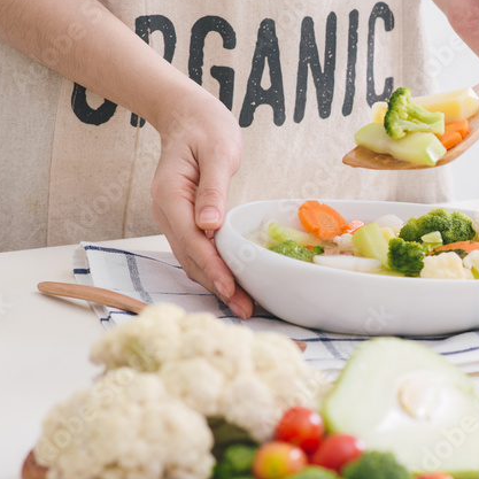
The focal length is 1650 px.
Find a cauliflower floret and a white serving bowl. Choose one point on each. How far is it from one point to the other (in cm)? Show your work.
Cauliflower floret: at (217, 367), depth ≈ 89.0 cm
White serving bowl: at (377, 293), depth ≈ 112.4 cm
Offset in the image plane ≈ 9.1 cm
Depth offset = 112.4 − 89.0 = 23.4 cm
Straight-line distance = √(offset in the image plane² + depth offset²) = √(9.1² + 23.4²) = 25.1 cm
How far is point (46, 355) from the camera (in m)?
1.133
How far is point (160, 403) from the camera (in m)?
0.857
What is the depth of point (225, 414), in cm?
87.3
